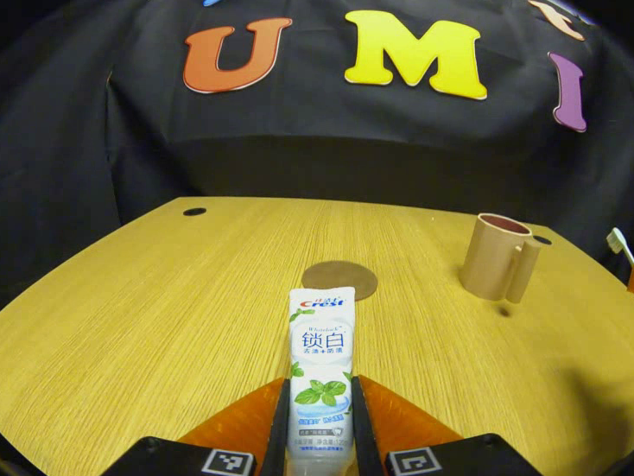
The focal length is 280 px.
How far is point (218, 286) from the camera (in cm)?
29.8
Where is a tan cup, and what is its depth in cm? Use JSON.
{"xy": [504, 250], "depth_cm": 25.6}
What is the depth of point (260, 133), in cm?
54.9
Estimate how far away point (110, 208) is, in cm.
55.3
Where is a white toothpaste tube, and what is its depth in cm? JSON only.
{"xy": [323, 308], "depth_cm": 13.9}
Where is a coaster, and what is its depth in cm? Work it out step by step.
Location: (335, 274)
Opposite edges: (307, 269), (377, 287)
Size in the image = √((377 - 307)² + (287 - 269)²) = 72 px
Real size ≈ 8.9 cm
Depth = focal length × real size / size in the image = 280 × 8.9 / 72 = 34.6 cm
